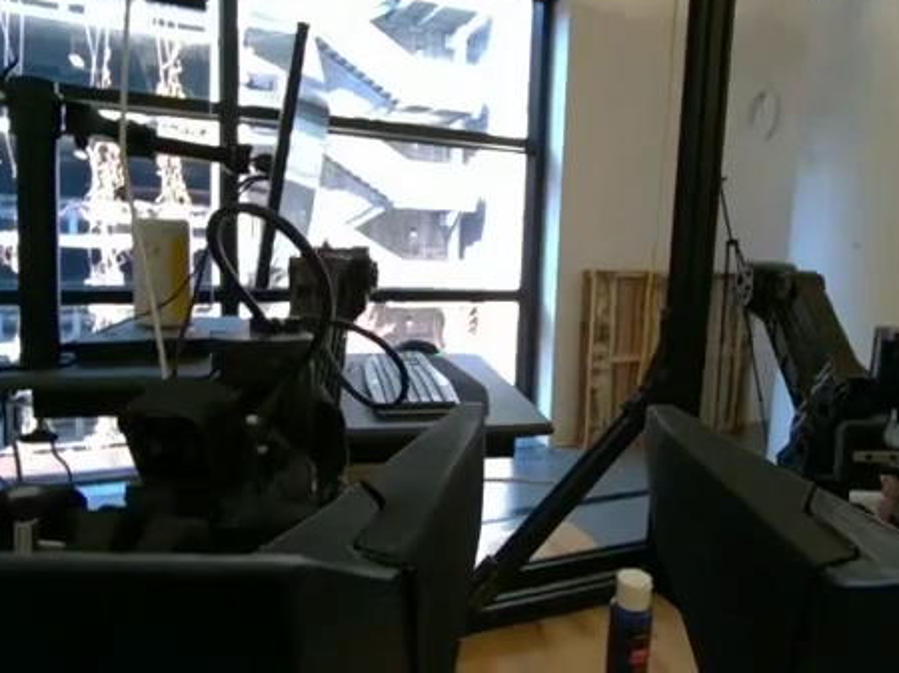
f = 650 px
the bottle in-plane TCP correction - Right by 3.5 inches; down by 12.6 inches
end effector to the bottle axial - 11.8 inches
